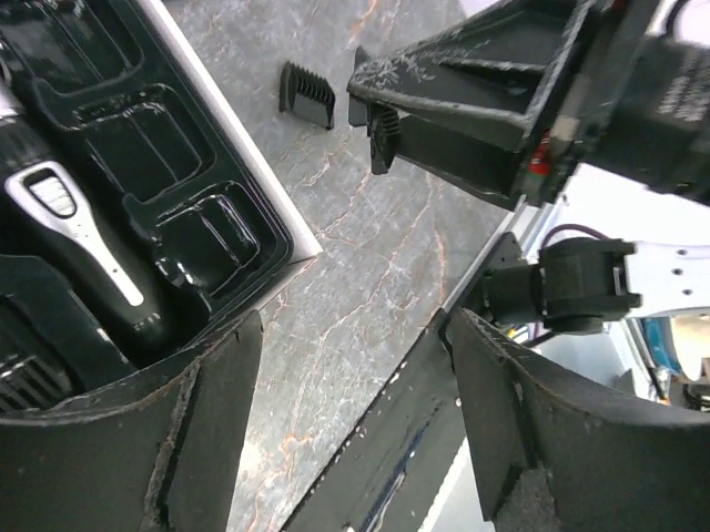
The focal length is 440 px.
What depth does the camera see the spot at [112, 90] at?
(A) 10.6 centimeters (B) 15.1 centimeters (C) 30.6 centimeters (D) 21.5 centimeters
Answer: D
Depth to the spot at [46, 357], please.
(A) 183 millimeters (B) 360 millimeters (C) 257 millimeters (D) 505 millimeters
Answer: A
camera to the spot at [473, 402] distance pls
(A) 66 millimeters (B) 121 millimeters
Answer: B
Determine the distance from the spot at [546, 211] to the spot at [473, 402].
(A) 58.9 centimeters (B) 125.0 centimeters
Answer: A
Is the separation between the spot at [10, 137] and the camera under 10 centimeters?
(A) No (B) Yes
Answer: A
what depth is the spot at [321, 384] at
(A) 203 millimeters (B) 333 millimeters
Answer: B
